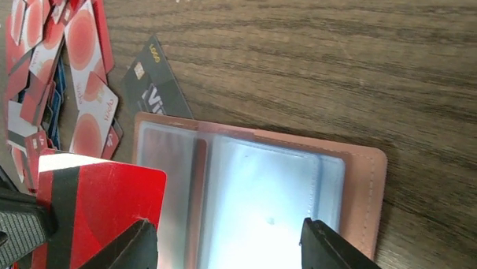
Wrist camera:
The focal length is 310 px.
To spot the black card located at x=150, y=88 near the end of an edge-to-edge sweep of the photo, should the sweep begin at the left or right edge? right
Would moving the gripper left in the camera's view bring it closer to the black card located at x=150, y=88? yes
